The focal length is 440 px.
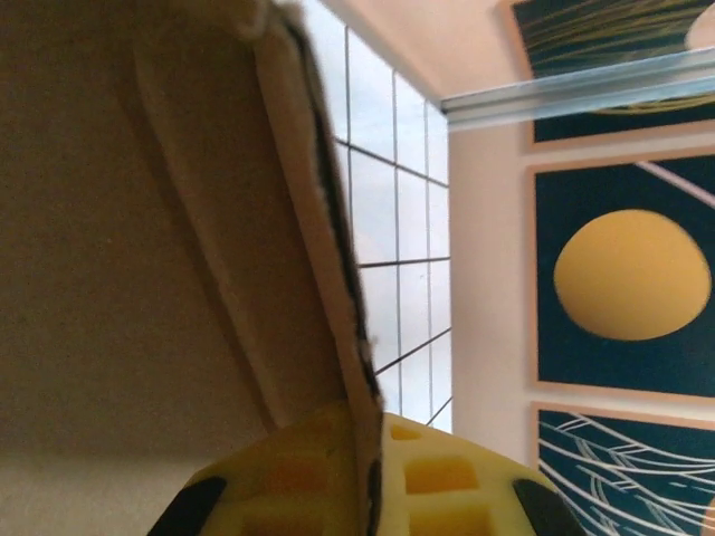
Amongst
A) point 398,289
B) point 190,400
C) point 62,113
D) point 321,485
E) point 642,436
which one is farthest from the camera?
point 642,436

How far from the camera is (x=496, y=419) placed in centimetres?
67.2

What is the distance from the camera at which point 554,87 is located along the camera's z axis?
59.4cm

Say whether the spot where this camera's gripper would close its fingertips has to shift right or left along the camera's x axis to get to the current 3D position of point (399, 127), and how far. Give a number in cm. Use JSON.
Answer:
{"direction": "right", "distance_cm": 4.5}

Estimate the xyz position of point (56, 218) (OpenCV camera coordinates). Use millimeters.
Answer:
(-112, -19, 163)

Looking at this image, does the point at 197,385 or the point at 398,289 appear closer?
the point at 197,385

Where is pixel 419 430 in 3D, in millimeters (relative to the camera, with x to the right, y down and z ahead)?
(12, 29, 80)

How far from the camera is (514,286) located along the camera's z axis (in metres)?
0.66

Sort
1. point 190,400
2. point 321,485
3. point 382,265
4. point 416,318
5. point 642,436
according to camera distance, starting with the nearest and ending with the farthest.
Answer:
point 321,485 → point 190,400 → point 382,265 → point 416,318 → point 642,436

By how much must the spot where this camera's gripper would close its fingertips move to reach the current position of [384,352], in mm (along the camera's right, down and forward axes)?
(27, 45, 332)

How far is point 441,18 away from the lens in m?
0.43

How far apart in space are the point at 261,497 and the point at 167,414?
15.7cm

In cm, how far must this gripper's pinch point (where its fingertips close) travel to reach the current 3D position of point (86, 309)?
13.5

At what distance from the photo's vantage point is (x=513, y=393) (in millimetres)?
661

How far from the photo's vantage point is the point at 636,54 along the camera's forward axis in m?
0.53

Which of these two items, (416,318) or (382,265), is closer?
(382,265)

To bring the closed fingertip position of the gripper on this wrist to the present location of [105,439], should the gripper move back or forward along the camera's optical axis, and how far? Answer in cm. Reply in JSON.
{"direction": "forward", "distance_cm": 8.4}

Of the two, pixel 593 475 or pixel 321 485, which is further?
pixel 593 475

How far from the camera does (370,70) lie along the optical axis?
0.40 m

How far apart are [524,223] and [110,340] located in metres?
0.59

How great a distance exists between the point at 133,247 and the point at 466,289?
566 millimetres

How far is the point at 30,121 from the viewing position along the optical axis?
0.508 ft

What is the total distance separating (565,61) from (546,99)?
70 millimetres

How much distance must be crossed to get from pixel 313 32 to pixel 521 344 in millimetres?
520

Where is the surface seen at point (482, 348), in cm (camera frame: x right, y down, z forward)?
(19.4, 12.0, 67.7)

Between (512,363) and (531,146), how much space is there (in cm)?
32.1

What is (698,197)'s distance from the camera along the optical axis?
559 mm
